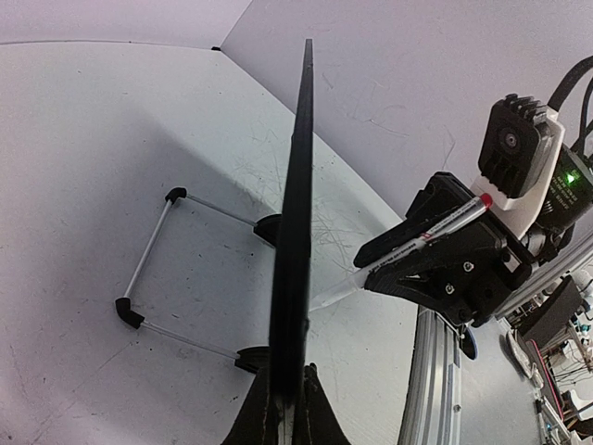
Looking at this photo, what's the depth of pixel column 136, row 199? 11.2 in.
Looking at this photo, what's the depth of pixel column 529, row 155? 5.0 in.
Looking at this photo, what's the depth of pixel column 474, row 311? 7.0 in.
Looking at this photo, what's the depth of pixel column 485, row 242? 6.1 in.
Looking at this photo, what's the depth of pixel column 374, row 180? 28.9 in.
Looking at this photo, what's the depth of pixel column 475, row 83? 22.5 in.
